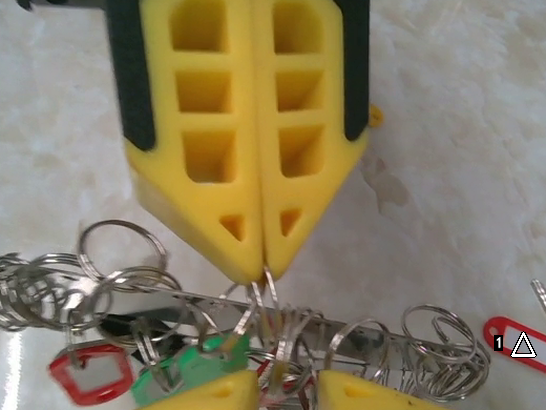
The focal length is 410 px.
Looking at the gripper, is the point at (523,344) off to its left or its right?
right
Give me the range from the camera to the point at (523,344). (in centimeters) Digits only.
23.7
